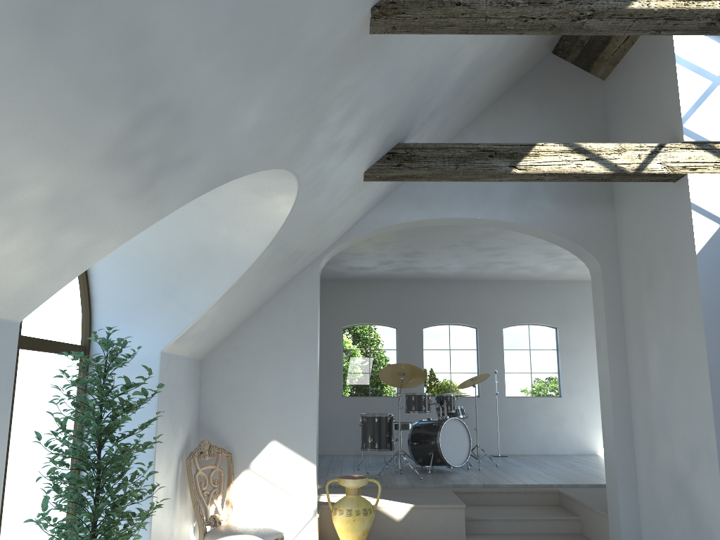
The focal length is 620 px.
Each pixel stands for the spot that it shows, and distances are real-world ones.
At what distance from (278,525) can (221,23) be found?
14.5 ft

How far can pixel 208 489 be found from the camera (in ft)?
17.4

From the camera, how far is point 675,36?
4.74 m

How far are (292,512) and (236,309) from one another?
181cm

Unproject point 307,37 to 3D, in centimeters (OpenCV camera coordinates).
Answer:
(-20, -89, 239)

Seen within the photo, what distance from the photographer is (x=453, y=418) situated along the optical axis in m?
8.26

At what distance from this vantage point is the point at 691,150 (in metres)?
4.57

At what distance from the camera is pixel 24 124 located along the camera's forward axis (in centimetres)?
166

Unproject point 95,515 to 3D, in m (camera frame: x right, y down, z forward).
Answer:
(-1.44, 1.34, 3.40)

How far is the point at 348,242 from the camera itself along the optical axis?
581cm

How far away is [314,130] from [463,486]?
5159mm

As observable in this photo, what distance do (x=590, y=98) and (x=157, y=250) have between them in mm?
4293

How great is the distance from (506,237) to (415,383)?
2.25 metres

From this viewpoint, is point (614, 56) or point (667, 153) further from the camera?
point (614, 56)

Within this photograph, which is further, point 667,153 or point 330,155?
point 667,153

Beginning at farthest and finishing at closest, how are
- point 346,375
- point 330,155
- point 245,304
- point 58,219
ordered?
point 346,375
point 245,304
point 330,155
point 58,219

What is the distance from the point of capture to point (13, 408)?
3.42 meters

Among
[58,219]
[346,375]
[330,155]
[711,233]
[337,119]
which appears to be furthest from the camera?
[346,375]

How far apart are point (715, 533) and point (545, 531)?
2235 millimetres

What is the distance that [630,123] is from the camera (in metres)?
5.47

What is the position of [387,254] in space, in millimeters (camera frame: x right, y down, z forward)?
(386, -215, 8880)

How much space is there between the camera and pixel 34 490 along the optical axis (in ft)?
12.0
